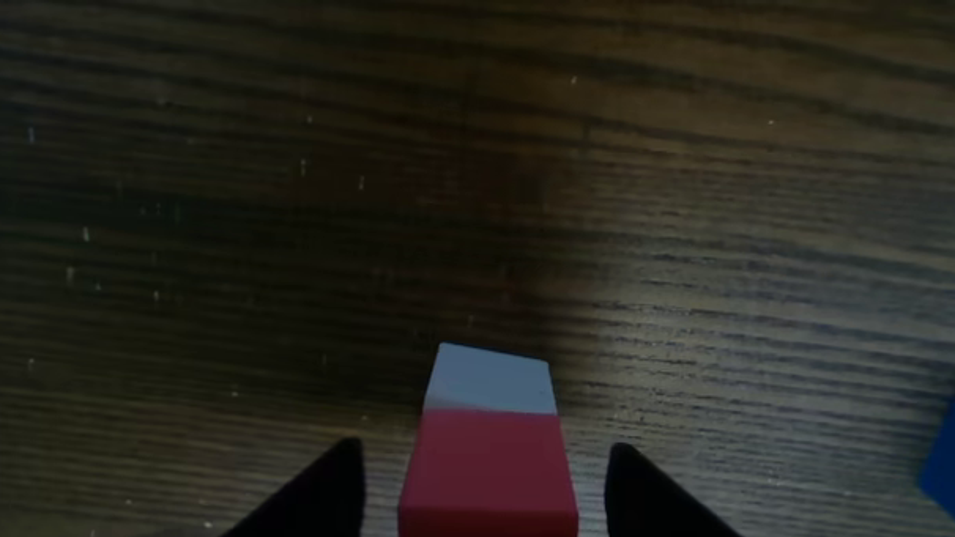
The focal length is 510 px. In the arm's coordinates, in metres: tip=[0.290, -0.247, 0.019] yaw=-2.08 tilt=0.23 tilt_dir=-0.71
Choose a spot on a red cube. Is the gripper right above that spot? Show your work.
Red cube: at (489, 496)
Spot straight below the gripper: (480, 473)
Error right in the picture ≈ 0.003 m
Error up in the picture ≈ 0.010 m (measured in the arm's xy plane; from this camera angle, the point appears below the landing spot)
Picture right, in the arm's axes = (cos(yaw), sin(yaw)) = (cos(-2.08), sin(-2.08)) = (-0.487, -0.873)
Picture up, in the arm's axes = (-sin(yaw), cos(yaw)) = (0.873, -0.487)
Move = error right × picture right + error up × picture up = 0.003 × (-0.487, -0.873) + 0.010 × (0.873, -0.487) = (0.007, -0.007) m
Target = tip + move = (0.290, -0.247) + (0.007, -0.007) = (0.297, -0.254) m
Length of the move = √(0.007² + (-0.007)²) = 0.010 m
Lined up (within 0.02 m)? 0.010 < 0.02, so yes
